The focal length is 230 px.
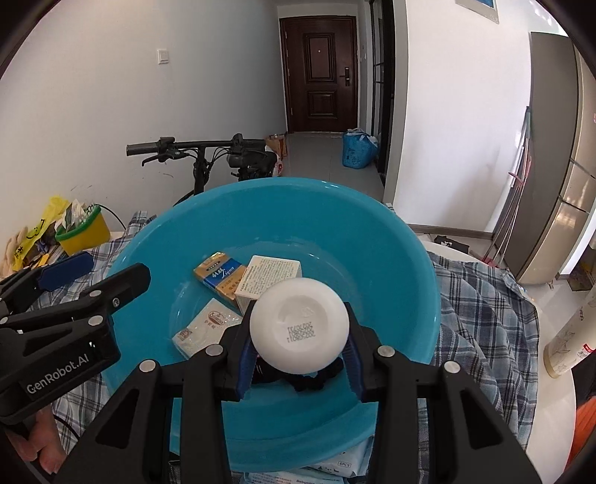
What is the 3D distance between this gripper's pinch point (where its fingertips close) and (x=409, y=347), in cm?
8.4

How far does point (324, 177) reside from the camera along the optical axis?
7.333 feet

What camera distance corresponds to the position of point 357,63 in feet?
8.711

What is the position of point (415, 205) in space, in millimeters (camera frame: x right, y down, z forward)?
(813, -298, 1401)

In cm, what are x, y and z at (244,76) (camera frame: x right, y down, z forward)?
(-51.4, -167.8, 172.5)

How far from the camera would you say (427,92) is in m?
0.894

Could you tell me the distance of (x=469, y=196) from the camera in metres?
1.239

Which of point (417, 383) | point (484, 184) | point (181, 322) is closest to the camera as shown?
point (417, 383)

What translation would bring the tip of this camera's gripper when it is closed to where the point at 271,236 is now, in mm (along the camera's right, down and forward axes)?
(-39, -54, 216)

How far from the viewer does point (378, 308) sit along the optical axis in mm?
227

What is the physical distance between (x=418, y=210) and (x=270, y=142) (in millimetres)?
1871

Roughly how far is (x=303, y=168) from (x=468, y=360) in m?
2.478

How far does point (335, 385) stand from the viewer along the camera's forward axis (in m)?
0.189

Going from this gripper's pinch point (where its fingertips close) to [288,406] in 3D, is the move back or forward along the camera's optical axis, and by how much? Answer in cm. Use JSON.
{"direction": "forward", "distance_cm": 4.8}

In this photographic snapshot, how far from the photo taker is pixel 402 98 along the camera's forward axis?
3.361ft

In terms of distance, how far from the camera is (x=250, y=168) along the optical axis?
1.139 metres

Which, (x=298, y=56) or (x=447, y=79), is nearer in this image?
(x=447, y=79)

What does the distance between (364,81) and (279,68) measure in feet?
4.378

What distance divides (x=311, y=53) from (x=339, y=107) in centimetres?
108.7

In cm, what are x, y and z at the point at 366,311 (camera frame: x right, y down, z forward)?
(7.9, 7.1, 24.6)

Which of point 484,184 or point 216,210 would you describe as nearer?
point 216,210

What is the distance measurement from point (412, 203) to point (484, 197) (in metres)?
0.588

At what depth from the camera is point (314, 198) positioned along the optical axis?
31.1cm

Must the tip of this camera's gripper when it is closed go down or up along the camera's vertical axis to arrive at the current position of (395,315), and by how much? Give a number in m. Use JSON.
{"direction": "down", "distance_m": 0.024}

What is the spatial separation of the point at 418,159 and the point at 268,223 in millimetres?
1260

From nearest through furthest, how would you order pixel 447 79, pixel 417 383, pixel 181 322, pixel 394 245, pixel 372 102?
pixel 417 383 < pixel 394 245 < pixel 181 322 < pixel 447 79 < pixel 372 102
